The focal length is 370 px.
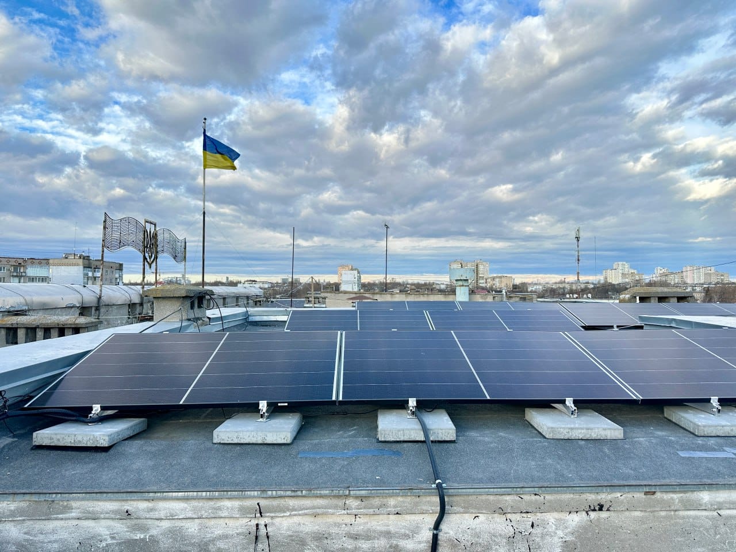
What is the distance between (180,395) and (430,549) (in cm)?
408

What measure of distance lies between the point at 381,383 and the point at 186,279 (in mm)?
20341

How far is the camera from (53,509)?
13.9 ft

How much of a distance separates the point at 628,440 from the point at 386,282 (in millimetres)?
43462

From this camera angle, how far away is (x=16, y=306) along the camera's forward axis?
19.9 metres

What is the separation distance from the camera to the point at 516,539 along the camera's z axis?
13.9 ft

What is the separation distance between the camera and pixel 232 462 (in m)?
4.90

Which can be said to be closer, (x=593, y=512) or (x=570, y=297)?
(x=593, y=512)

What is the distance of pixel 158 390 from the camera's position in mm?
5820

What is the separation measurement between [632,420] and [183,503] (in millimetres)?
6967

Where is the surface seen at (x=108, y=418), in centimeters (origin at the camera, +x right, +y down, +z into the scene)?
(-405, 223, 582)

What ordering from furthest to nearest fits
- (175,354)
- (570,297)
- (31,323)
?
(570,297) > (31,323) > (175,354)

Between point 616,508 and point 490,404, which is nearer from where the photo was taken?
point 616,508

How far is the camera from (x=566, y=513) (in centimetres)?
434

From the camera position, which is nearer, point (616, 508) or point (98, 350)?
point (616, 508)

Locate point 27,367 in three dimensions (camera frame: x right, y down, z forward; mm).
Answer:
(-5216, 1404, 5699)

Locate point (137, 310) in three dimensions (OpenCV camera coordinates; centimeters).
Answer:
(-1892, 285, 3050)

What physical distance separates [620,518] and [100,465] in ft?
21.2

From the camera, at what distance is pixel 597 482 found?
446cm

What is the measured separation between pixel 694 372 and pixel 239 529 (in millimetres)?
7702

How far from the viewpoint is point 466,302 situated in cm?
2133

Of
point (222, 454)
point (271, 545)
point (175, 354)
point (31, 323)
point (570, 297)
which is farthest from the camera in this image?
point (570, 297)

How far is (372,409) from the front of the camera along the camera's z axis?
6801 millimetres
